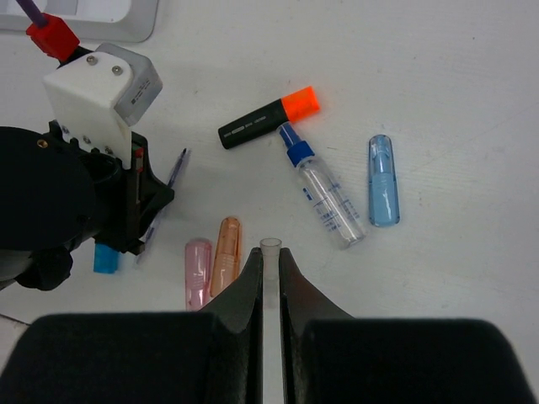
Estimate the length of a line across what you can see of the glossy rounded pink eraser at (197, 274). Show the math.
True size ≈ 2.7 cm
Edges: (184, 274), (210, 274)
Apparent size = 210 − 184 = 26 px
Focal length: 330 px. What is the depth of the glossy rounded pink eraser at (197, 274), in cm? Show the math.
Distance from the camera = focal length × true size / apparent size = 330 × 2.7 / 26 = 34.3 cm
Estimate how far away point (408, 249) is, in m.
0.310
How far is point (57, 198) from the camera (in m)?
0.174
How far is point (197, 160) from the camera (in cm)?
35.6
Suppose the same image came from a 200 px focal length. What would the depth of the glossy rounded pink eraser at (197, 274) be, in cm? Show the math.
Distance from the camera = focal length × true size / apparent size = 200 × 2.7 / 26 = 20.8 cm
